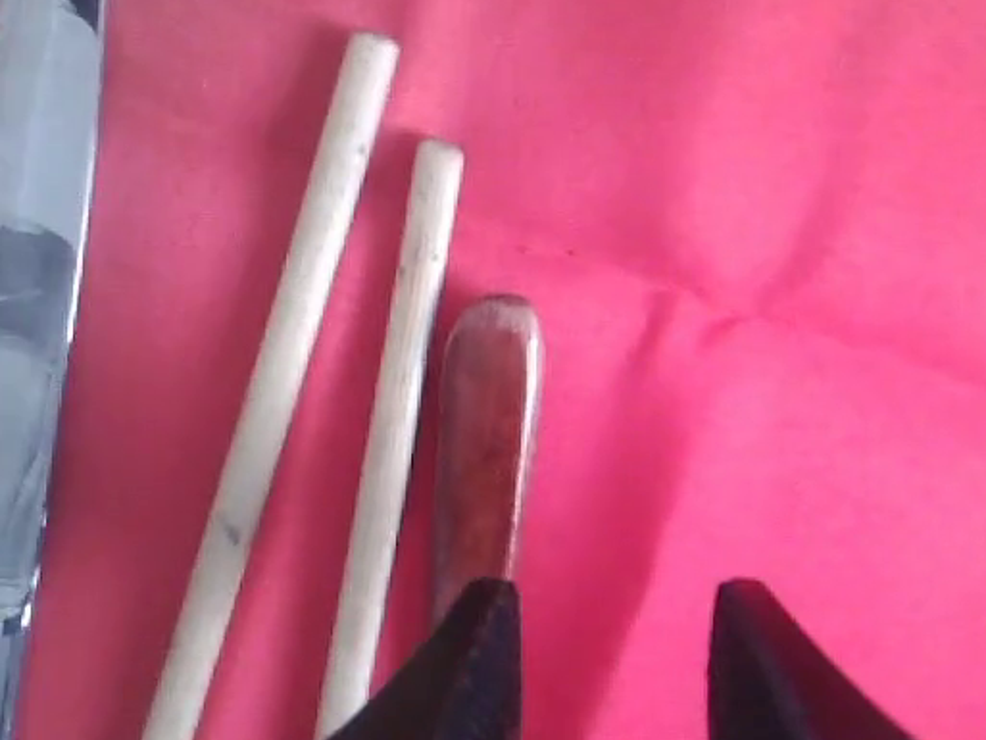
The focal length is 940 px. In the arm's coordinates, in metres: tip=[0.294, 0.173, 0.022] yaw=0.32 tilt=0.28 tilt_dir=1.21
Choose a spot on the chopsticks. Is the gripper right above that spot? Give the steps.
Chopsticks: at (394, 404)
Going straight down, the gripper lands at: (579, 564)
Gap right in the picture ≈ -0.028 m
Gap up in the picture ≈ 0.026 m
Picture right, in the arm's axes = (cos(yaw), sin(yaw)) = (cos(0.32), sin(0.32)) = (0.949, 0.315)
Picture up, in the arm's axes = (-sin(yaw), cos(yaw)) = (-0.315, 0.949)
Move = gap right × picture right + gap up × picture up = -0.028 × (0.949, 0.315) + 0.026 × (-0.315, 0.949) = (-0.035, 0.016) m
Target = tip + move = (0.294, 0.173) + (-0.035, 0.016) = (0.259, 0.189) m
Length of the move = √((-0.035)² + 0.016²) = 0.038 m
Lined up (within 0.02 m)? 0.038 ≥ 0.02, so no
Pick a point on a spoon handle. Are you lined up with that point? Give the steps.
Spoon handle: at (485, 443)
Going straight down, the gripper lands at: (579, 564)
Gap right in the picture ≈ -0.015 m
Gap up in the picture ≈ 0.021 m
Picture right, in the arm's axes = (cos(yaw), sin(yaw)) = (cos(0.32), sin(0.32)) = (0.949, 0.315)
Picture up, in the arm's axes = (-sin(yaw), cos(yaw)) = (-0.315, 0.949)
Move = gap right × picture right + gap up × picture up = -0.015 × (0.949, 0.315) + 0.021 × (-0.315, 0.949) = (-0.021, 0.015) m
Target = tip + move = (0.294, 0.173) + (-0.021, 0.015) = (0.273, 0.188) m
Length of the move = √((-0.021)² + 0.015²) = 0.026 m
Lined up (within 0.02 m)? 0.026 ≥ 0.02, so no
